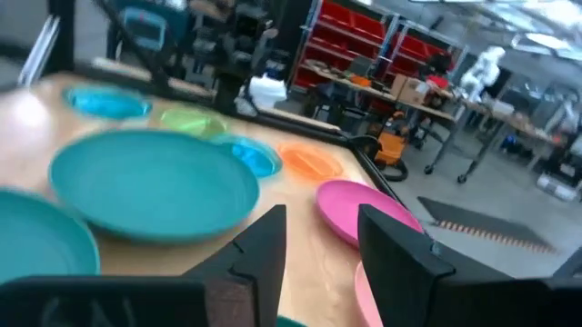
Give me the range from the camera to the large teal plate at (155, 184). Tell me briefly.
About 40.7 centimetres from the camera.
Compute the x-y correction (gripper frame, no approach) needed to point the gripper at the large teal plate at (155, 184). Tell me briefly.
Go 20.1 centimetres left and 11.2 centimetres down.
